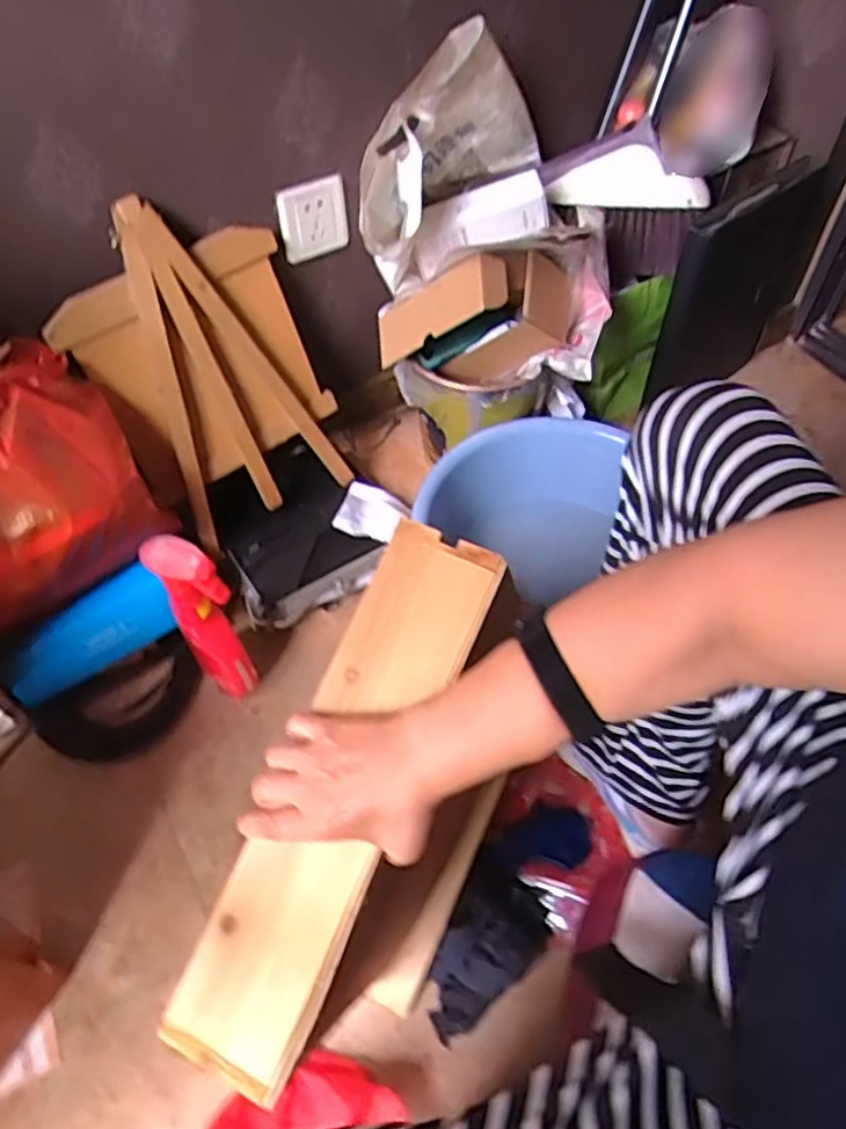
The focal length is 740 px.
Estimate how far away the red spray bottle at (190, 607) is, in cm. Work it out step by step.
Endpoints: (158, 535), (249, 694)
Real span ≈ 20.4 cm
Apparent span = √((249 - 158)² + (694 - 535)²) = 183 px
Distance from the camera = focal length · real span / apparent span = 740 · 20.4 / 183 = 82.5 cm
